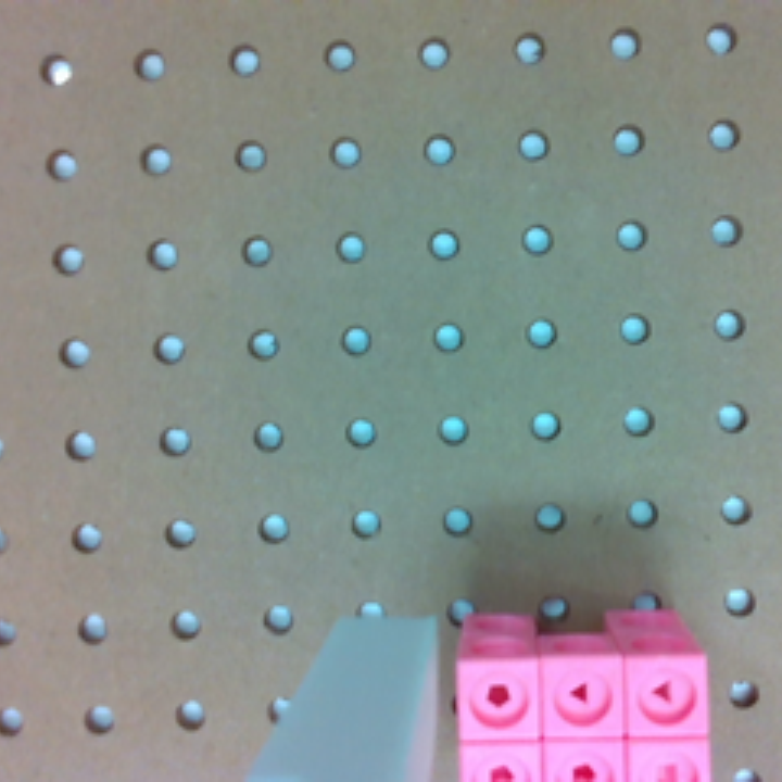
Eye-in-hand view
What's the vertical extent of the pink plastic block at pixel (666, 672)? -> About 41 millimeters.
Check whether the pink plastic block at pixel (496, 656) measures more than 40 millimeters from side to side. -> No.
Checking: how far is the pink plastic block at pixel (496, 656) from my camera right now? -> About 235 millimeters.
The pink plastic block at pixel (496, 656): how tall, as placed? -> About 45 millimeters.
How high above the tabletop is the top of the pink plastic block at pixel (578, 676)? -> About 43 millimeters.
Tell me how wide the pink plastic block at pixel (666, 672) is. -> About 18 millimeters.
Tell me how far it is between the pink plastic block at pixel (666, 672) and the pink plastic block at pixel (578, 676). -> About 21 millimeters.
